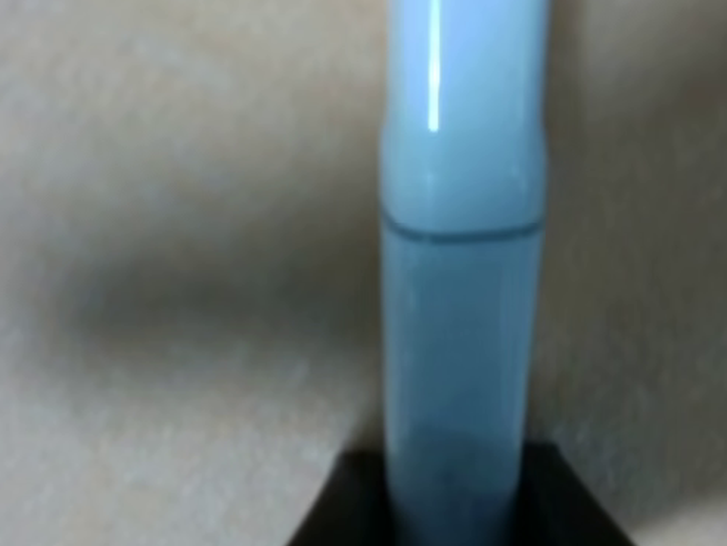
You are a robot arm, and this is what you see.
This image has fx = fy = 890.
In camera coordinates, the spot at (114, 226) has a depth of 4.1 inches.
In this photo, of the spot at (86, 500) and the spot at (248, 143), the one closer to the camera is the spot at (248, 143).
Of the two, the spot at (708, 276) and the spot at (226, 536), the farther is the spot at (226, 536).
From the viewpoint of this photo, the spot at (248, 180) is 4.0 inches away.
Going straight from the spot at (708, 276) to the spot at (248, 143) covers 2.2 inches.
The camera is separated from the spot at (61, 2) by 3.7 inches.
